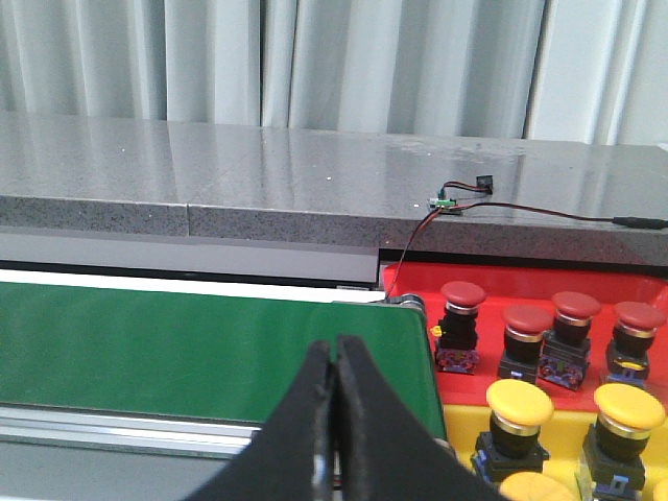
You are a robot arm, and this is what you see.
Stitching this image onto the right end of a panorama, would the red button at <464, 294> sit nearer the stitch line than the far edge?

No

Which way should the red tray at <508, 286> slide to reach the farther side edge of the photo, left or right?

Left

